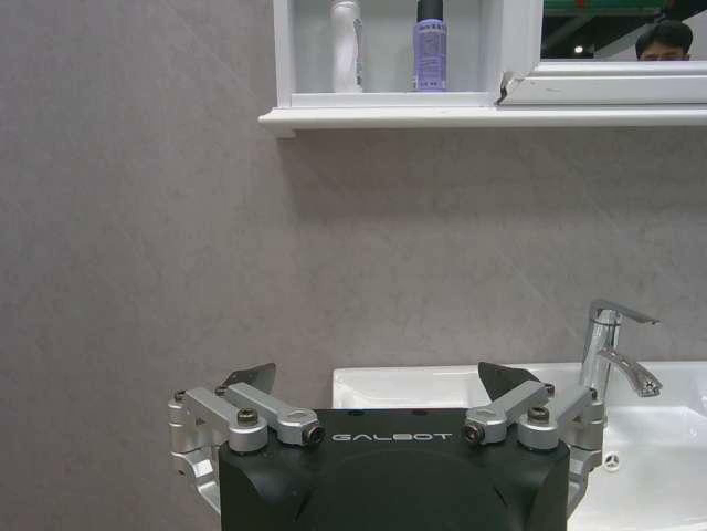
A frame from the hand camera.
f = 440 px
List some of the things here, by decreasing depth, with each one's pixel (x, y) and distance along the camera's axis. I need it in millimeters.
- white sink: [653, 477], 614 mm
- chrome faucet: [605, 318], 612 mm
- mirror: [583, 30], 562 mm
- white bottle: [346, 16], 554 mm
- purple bottle: [430, 33], 553 mm
- white wall cabinet: [497, 76], 542 mm

